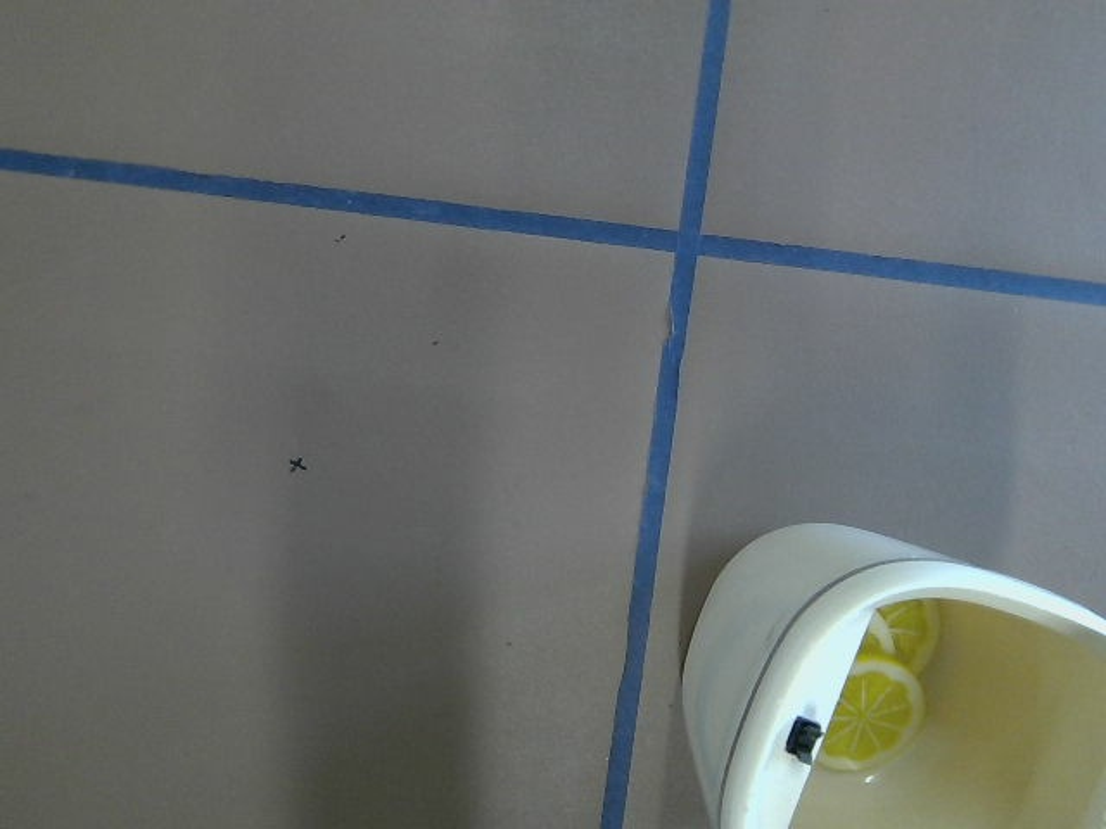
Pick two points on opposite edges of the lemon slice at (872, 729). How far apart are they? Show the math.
Real size ≈ 5.3 cm
Edge pixels: (857, 769), (898, 663)
Size in the image = √((898 - 857)² + (769 - 663)²) = 114 px
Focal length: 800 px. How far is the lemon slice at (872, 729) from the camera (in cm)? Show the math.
Distance from the camera = focal length · real size / size in the image = 800 · 5.3 / 114 = 37.2 cm
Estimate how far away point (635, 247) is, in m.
0.371
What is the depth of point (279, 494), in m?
0.372
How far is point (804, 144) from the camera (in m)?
0.370
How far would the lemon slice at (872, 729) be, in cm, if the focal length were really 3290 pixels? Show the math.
Distance from the camera = focal length · real size / size in the image = 3290 · 5.3 / 114 = 153.0 cm
